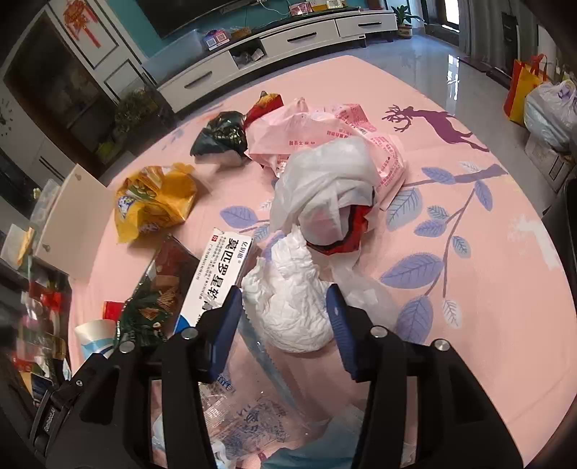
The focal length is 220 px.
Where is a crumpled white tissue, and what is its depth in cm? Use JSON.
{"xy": [292, 303], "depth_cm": 11.8}
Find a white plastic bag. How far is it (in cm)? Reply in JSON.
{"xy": [325, 184], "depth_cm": 11.6}
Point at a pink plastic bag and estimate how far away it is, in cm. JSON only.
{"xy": [325, 134], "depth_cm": 16.3}
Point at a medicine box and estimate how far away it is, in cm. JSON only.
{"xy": [220, 274], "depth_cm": 16.2}
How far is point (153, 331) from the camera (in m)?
0.148
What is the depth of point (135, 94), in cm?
127.7
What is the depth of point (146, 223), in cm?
19.4
